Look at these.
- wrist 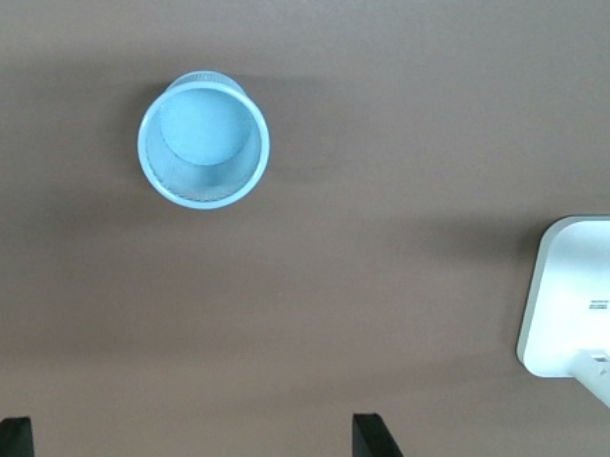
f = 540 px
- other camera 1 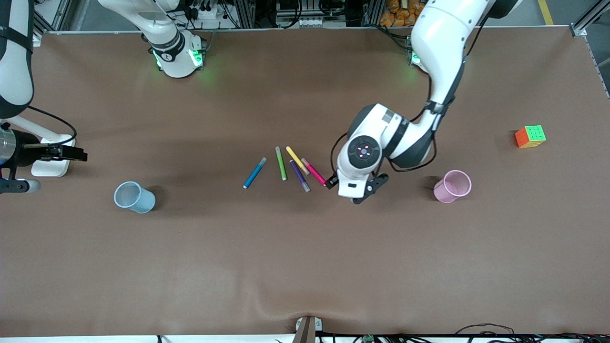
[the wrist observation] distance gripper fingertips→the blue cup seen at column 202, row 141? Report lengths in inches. 12.8
